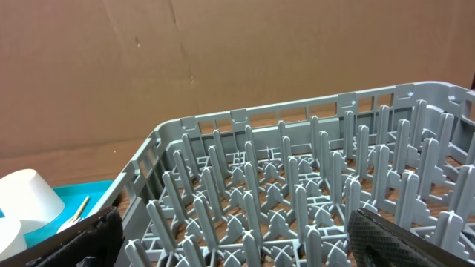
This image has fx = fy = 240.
What is the current distance between the fingertips and the cup located at (22, 200)? -> Around 17.3 inches to the cup located at (22, 200).
